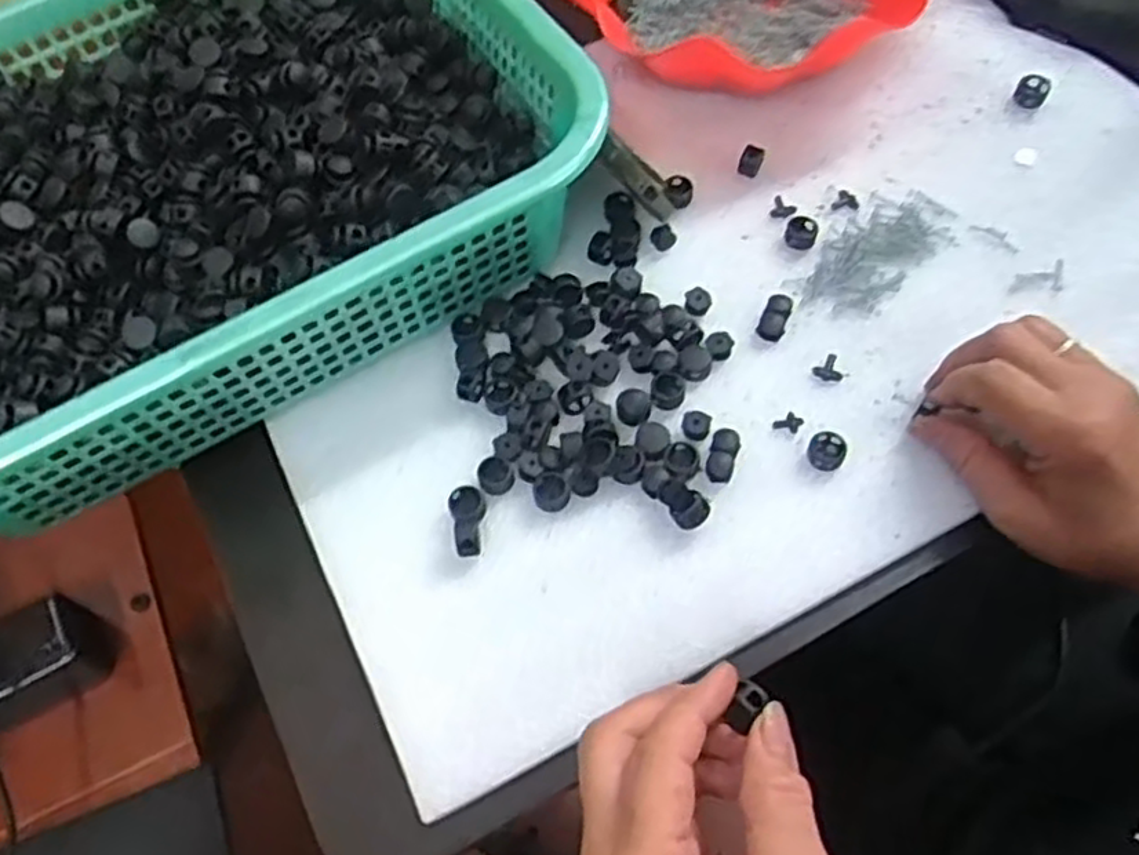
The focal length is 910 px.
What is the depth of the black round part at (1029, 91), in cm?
52.2
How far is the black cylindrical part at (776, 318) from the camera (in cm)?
47.3
